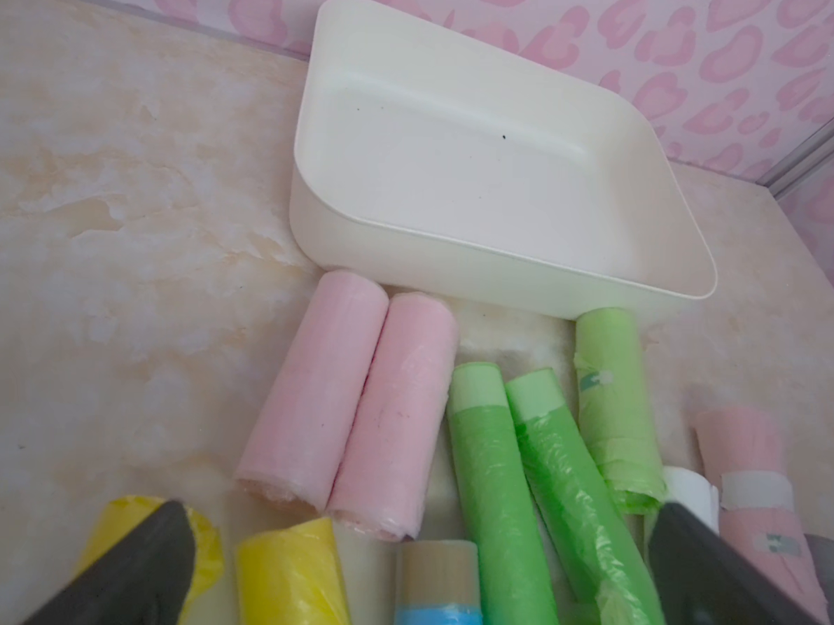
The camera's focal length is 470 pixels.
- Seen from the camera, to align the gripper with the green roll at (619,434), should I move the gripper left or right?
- right
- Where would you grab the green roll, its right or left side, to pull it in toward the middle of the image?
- left
